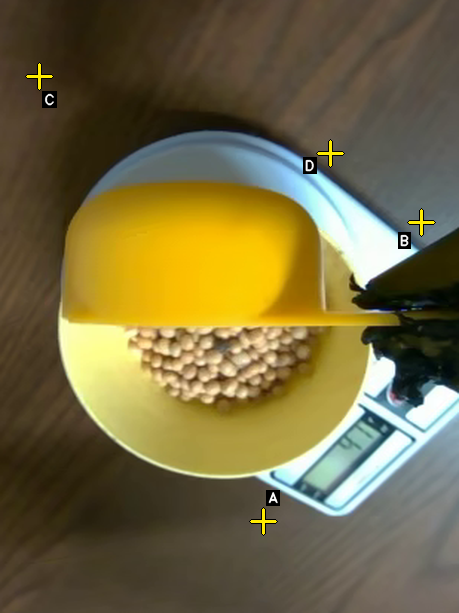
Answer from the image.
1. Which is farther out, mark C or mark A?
Mark A
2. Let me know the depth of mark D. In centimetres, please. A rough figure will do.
23 cm
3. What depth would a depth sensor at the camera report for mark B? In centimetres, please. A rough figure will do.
24 cm
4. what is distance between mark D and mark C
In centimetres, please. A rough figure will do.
14 cm
